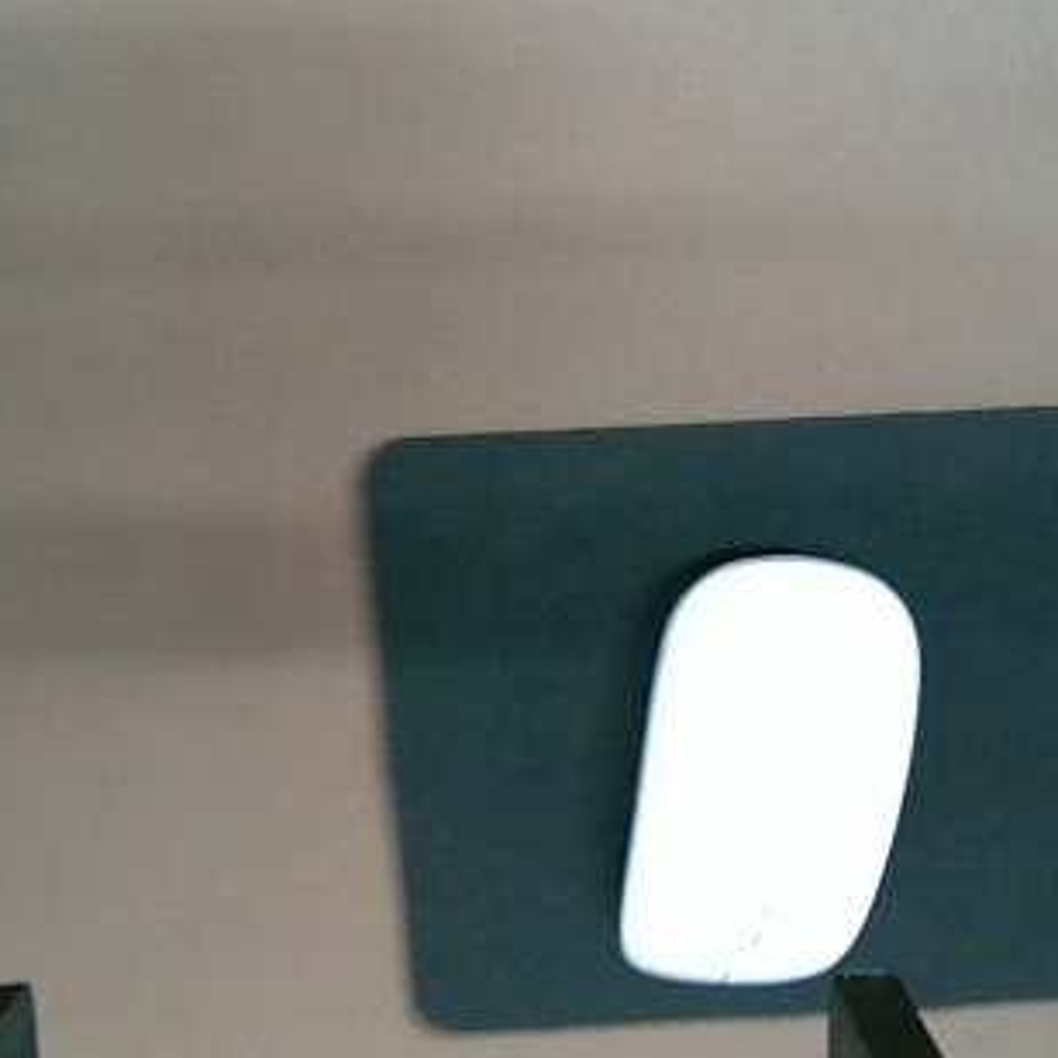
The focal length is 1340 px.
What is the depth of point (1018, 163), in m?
0.263
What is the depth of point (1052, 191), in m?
0.265
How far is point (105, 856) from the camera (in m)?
0.318
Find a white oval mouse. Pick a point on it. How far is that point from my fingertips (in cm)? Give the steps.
Where the fingertips would meet: at (440, 1002), depth: about 16.4 cm
White oval mouse: at (770, 770), depth: about 29.3 cm
Ahead = object depth - fingertip depth = 29.3 - 16.4 = 12.9 cm
Right of the fingertips: about 6.4 cm
Down from the fingertips: about -0.2 cm
Straight-line distance = sqrt(ahead^2 + right^2 + down^2) = sqrt(12.9^2 + 6.4^2 + (-0.2)^2) = 14.4 cm
